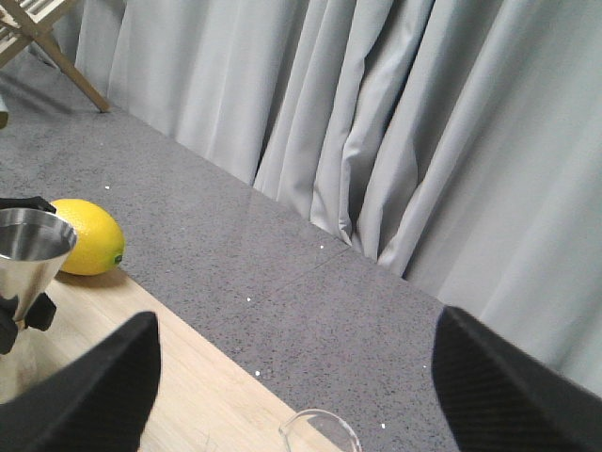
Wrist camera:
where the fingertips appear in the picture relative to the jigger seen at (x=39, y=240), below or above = below
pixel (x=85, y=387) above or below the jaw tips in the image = below
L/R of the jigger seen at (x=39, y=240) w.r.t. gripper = left
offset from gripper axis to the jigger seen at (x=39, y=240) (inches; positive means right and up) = (-5.9, -1.4)
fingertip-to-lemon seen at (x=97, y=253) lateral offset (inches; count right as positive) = -7.0
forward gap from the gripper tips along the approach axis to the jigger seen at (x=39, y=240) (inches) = 5.7
